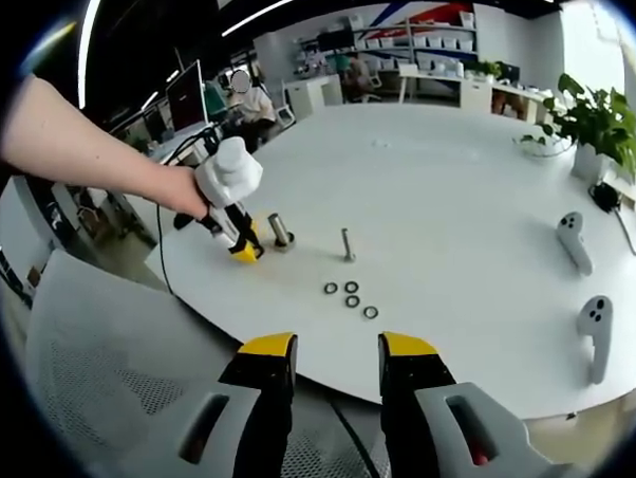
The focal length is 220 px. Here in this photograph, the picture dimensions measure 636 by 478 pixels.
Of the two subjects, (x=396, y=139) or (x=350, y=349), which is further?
(x=396, y=139)

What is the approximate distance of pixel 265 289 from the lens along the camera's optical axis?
32.8cm

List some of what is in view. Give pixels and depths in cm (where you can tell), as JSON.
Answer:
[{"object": "mesh chair", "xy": [111, 373]}, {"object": "thinner stud", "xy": [347, 244], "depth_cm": 30.3}, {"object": "potted plant", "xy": [597, 120]}]

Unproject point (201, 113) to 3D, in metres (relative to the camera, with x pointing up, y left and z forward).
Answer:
(0.420, 0.401, 0.596)

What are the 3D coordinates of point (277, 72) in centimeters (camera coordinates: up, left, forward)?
(371.9, 96.3, 394.9)

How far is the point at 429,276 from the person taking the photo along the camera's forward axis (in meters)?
0.275

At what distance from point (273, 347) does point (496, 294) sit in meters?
0.289

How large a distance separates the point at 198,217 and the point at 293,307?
176mm

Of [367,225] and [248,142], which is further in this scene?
[248,142]

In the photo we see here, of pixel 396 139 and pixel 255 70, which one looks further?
pixel 255 70

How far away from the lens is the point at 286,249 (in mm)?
369

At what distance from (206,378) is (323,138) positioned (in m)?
0.750

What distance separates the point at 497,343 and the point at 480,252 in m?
0.145

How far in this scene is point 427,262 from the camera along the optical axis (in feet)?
0.953

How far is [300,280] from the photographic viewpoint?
324mm

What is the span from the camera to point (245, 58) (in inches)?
146.27

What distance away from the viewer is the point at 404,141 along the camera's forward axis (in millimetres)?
586

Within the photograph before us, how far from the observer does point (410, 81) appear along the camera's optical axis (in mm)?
3576
